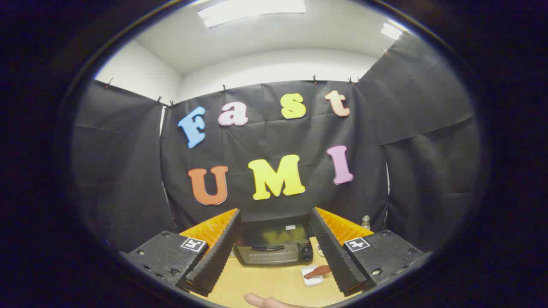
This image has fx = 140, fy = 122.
Okay, the spot at pixel (202, 86) versus the spot at pixel (354, 77): which one's closer to the camera?
Answer:
The spot at pixel (354, 77)
Locate a black toaster oven with one point. (Use "NOT_FOUND" if it's out of view.)
Answer:
(273, 248)
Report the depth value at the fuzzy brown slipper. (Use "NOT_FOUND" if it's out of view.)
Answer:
NOT_FOUND
